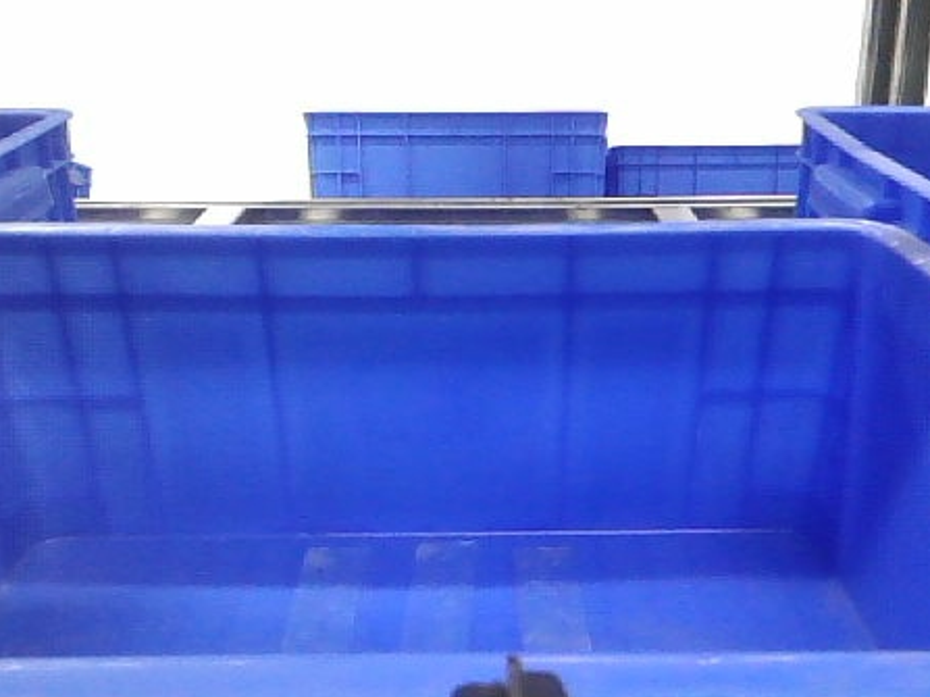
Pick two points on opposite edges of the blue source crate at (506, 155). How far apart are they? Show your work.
True span ≈ 42.3 cm
Edges: (311, 155), (604, 155)
Apparent span = 604 - 311 = 293 px
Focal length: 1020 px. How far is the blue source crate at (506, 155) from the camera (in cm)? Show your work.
Distance from the camera = focal length × true span / apparent span = 1020 × 42.3 / 293 = 147.3 cm
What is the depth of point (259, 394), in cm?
48.6
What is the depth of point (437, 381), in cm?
48.6
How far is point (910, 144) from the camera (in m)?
0.762
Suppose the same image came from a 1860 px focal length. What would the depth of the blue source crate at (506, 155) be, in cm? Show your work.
Distance from the camera = focal length × true span / apparent span = 1860 × 42.3 / 293 = 268.5 cm
